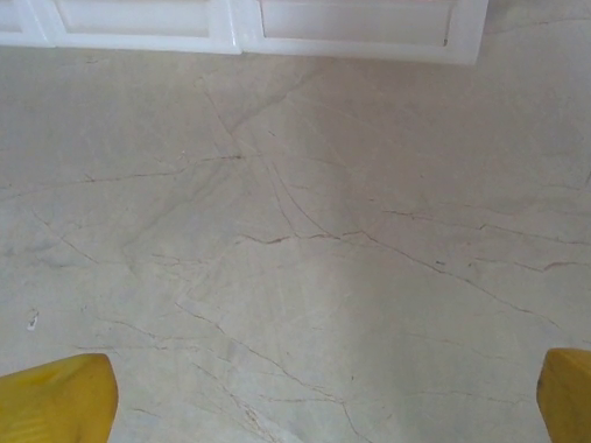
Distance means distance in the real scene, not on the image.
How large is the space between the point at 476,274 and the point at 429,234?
3.0cm

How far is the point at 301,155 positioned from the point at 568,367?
0.189 metres

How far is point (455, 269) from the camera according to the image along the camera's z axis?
0.736ft

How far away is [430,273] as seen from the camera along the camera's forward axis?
0.746 feet

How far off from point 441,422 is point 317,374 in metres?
0.063

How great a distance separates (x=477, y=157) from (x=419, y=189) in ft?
0.110

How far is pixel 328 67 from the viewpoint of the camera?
25.7 centimetres

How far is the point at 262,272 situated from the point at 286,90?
0.104 m

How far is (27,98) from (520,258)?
0.319m

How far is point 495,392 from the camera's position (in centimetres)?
21.2

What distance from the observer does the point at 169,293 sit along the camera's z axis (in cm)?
26.3

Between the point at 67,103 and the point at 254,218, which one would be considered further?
the point at 67,103

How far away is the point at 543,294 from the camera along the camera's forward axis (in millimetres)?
212

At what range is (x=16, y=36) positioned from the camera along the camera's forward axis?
0.276m

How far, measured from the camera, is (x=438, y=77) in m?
0.240

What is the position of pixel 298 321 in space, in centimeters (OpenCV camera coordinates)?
(0.2, 5.2, 24.1)

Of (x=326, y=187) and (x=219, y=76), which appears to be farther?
(x=219, y=76)

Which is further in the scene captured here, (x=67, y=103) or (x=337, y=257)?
(x=67, y=103)

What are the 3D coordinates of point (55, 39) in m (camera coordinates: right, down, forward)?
(-0.140, -0.107, 0.269)

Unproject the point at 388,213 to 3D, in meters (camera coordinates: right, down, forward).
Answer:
(0.049, -0.004, 0.237)

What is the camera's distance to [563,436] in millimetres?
85

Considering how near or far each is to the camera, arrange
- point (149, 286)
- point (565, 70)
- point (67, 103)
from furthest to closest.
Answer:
1. point (67, 103)
2. point (149, 286)
3. point (565, 70)

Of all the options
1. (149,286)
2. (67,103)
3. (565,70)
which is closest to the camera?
(565,70)
